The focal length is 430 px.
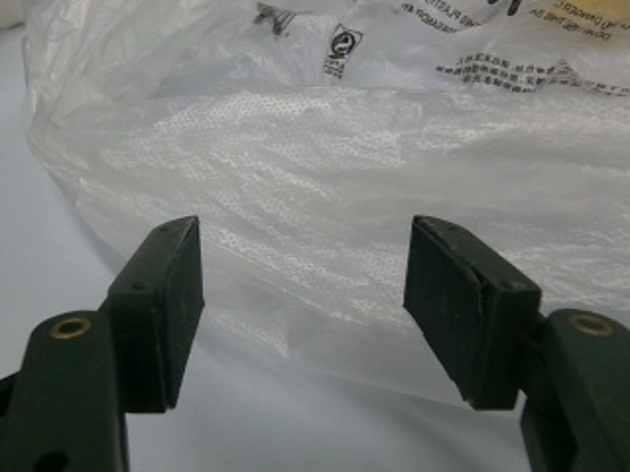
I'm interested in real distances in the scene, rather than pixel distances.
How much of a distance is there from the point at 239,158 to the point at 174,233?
4.6 centimetres

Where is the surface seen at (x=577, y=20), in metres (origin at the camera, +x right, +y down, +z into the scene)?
(0.105, -0.086, 0.179)

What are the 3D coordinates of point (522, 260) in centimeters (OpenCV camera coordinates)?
(5.1, 0.6, 11.0)

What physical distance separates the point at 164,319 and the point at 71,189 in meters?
0.096

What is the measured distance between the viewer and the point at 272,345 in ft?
0.425

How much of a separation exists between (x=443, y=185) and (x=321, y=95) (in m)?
0.042

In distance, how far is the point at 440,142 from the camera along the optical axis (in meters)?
0.113

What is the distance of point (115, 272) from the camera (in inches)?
6.58

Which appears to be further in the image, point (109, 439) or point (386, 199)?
point (386, 199)

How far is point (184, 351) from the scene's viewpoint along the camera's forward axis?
78mm

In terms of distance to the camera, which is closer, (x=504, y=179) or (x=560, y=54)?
(x=504, y=179)

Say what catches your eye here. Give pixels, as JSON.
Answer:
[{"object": "crumpled clear plastic bag", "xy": [416, 148]}]

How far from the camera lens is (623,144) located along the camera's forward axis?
0.105 m

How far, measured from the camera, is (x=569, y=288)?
0.346 ft

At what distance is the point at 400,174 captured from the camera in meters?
0.118

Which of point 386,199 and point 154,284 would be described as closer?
point 154,284

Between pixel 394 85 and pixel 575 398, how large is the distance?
0.530 ft

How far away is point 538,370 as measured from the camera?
2.75 inches
